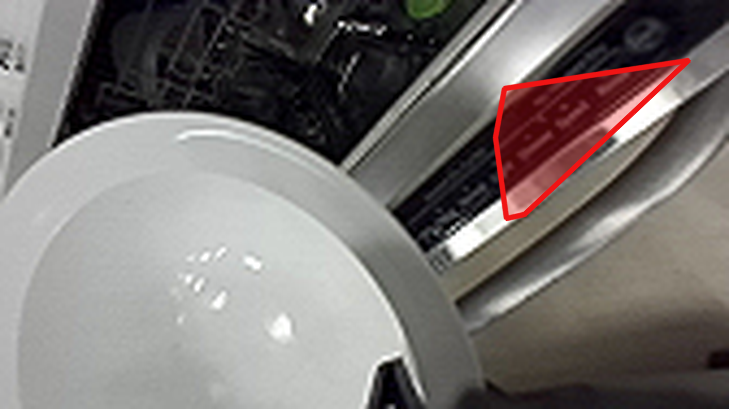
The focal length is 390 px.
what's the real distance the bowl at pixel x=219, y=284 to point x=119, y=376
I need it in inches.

about 2.5 inches

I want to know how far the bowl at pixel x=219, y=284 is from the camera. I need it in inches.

about 6.9 inches

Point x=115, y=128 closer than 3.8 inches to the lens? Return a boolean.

false

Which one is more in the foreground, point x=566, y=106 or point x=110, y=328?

point x=110, y=328

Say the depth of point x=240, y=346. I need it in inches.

about 7.0 inches

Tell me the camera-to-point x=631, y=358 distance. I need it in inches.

about 27.0 inches

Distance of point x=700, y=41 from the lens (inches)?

about 7.2 inches

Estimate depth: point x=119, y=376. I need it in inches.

about 7.1 inches

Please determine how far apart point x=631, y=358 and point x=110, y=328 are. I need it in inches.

about 31.6 inches

